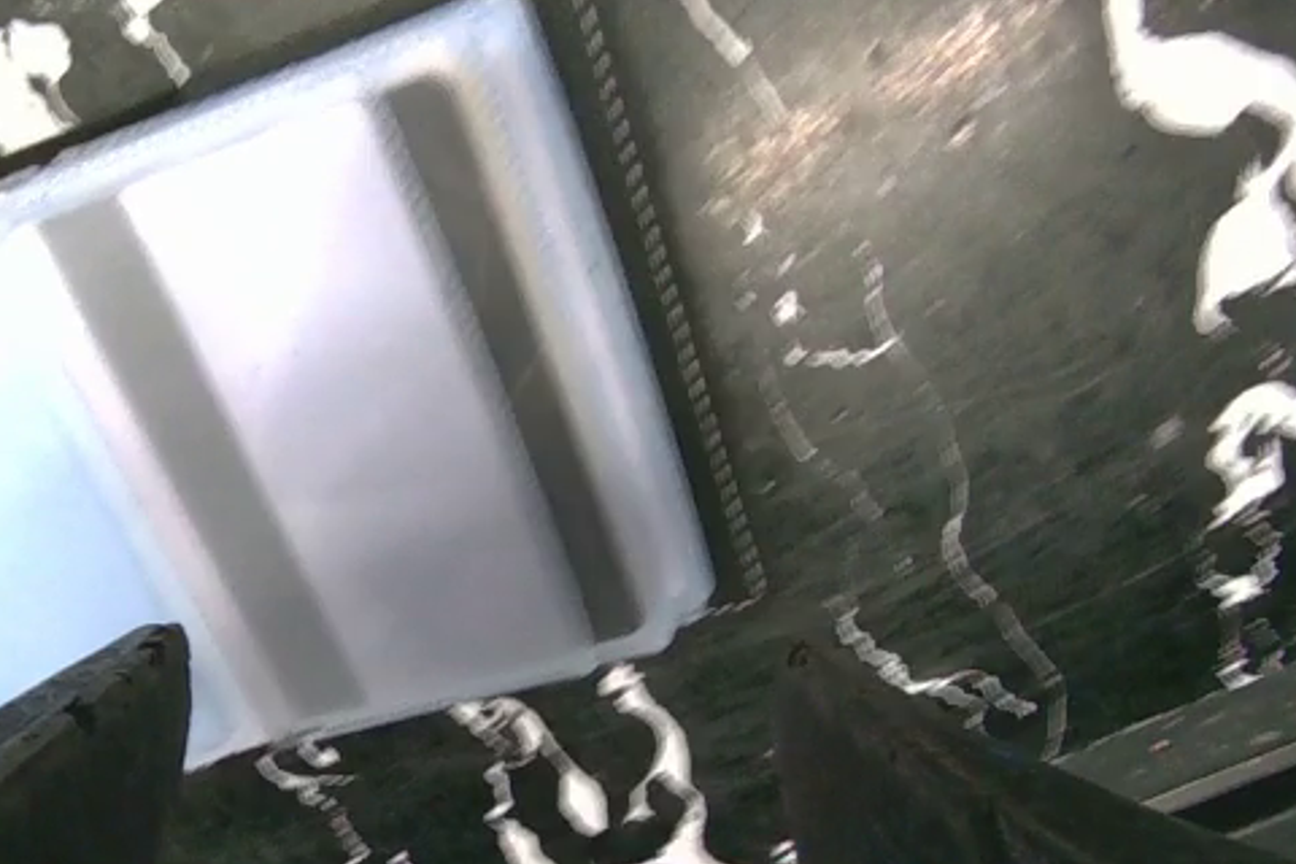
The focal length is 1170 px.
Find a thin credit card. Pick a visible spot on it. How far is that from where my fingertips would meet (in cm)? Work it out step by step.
Where the fingertips would meet: at (476, 661), depth ≈ 14.9 cm
Thin credit card: at (225, 390), depth ≈ 16.3 cm
Forward = object depth − fingertip depth = 16.3 − 14.9 = 1.4 cm
Right of the fingertips ≈ -3.5 cm
Down from the fingertips ≈ -3.6 cm
Distance = √(forward² + right² + down²) = √(1.4² + (-3.5)² + (-3.6)²) = 5.2 cm
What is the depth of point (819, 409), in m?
0.182
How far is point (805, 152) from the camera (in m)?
0.165
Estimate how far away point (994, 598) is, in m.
0.198
